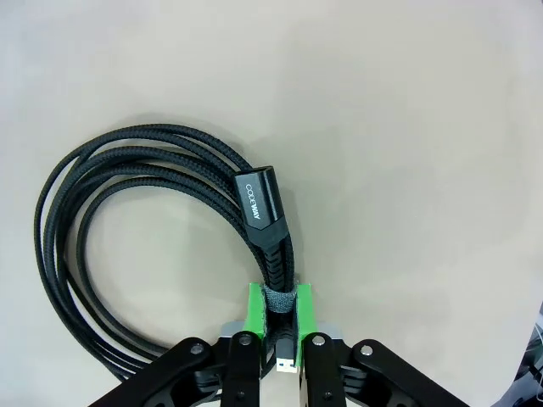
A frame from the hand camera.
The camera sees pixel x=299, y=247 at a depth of 154 millimeters.
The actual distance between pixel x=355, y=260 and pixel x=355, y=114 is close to 74 millimeters.
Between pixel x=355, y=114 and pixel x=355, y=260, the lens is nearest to pixel x=355, y=114.
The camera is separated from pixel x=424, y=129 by 135 millimeters.
